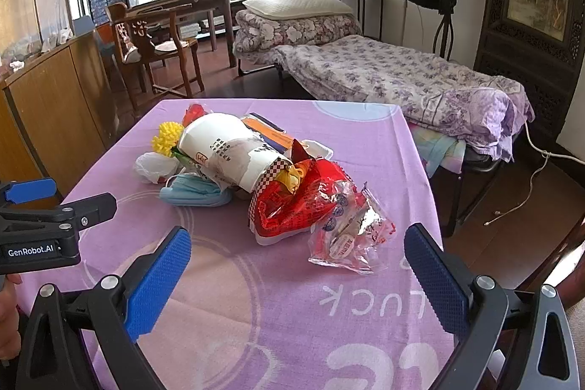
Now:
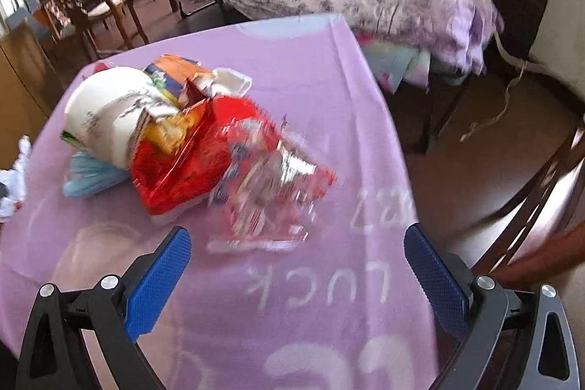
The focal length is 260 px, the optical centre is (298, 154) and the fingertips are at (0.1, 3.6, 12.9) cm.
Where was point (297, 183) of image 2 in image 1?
[374, 227]
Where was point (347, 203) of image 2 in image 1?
[398, 250]
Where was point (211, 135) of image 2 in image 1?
[316, 187]
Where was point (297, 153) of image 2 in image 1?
[374, 208]
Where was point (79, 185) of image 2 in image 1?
[178, 197]
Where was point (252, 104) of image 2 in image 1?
[340, 170]
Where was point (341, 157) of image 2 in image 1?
[396, 219]
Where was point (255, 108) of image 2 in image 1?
[343, 173]
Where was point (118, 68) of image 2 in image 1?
[222, 113]
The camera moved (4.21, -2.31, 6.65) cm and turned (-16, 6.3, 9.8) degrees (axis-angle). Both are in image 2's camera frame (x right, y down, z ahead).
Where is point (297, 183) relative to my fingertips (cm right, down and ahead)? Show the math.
Same point in image 1: (374, 227)
Lens distortion: too large to triangulate
Estimated depth ~ 13.7 cm
Right of the camera = (x - centre x) * depth / focal length = (297 - 298) * 13.7 / 260 = -0.1 cm
Down from the camera = (y - centre y) * depth / focal length = (183 - 154) * 13.7 / 260 = 1.5 cm
Offset = (right, down, depth) - fingertips = (-0.1, 1.5, 13.7) - (0.1, 3.6, 12.9) = (-0.2, -2.1, 0.8) cm
Between the fingers? no
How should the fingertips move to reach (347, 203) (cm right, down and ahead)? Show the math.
Same point in image 1: (398, 250)
Lens distortion: too large to triangulate
Estimated depth ~ 16.7 cm
Right of the camera ~ 3.2 cm
Down from the camera ~ 3.3 cm
Offset = (right, down, depth) - fingertips = (3.2, 3.3, 16.7) - (0.1, 3.6, 12.9) = (3.1, -0.3, 3.8) cm
Between the fingers? no
